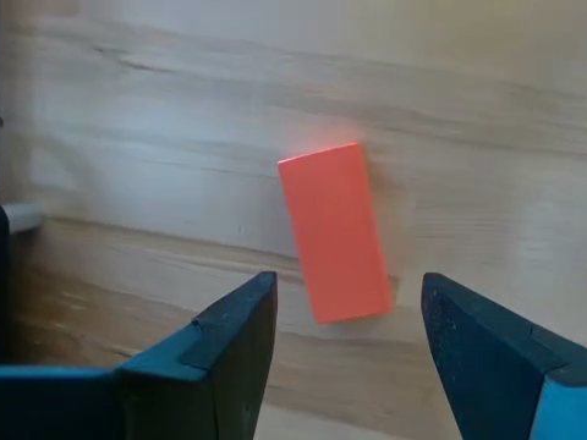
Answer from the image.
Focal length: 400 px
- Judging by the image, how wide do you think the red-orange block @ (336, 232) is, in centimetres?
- 2.9 cm.
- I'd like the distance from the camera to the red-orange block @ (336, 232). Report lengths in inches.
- 5.4 in.
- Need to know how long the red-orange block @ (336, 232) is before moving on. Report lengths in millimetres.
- 61 mm.
